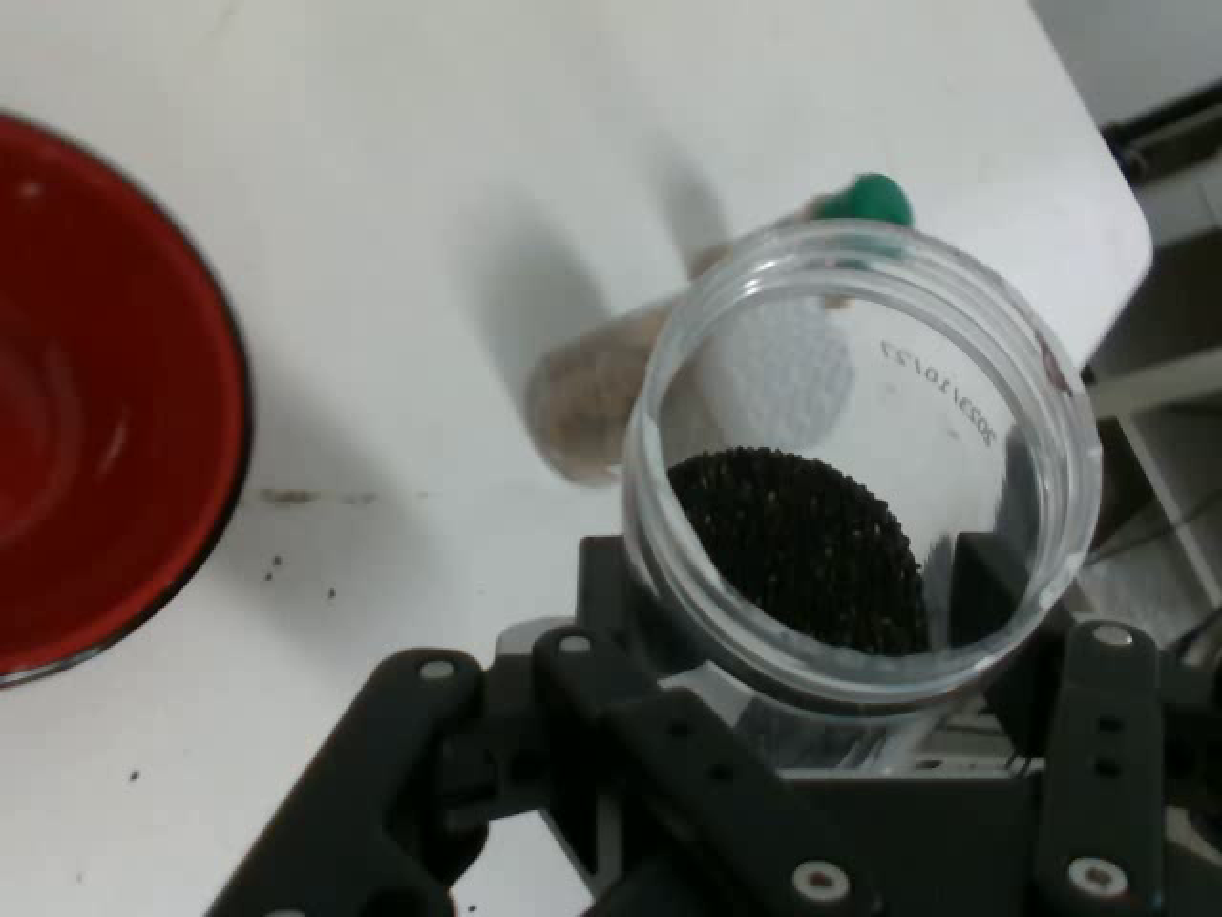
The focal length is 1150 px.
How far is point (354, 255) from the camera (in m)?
0.433
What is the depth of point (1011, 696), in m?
0.162
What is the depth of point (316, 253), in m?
0.424
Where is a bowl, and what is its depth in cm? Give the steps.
Location: (125, 383)
Endpoints: (125, 178), (125, 633)
Apparent span = 633 − 178 = 455 px
True span ≈ 12.7 cm
Distance = focal length × true span / apparent span = 1150 × 12.7 / 455 = 32.1 cm
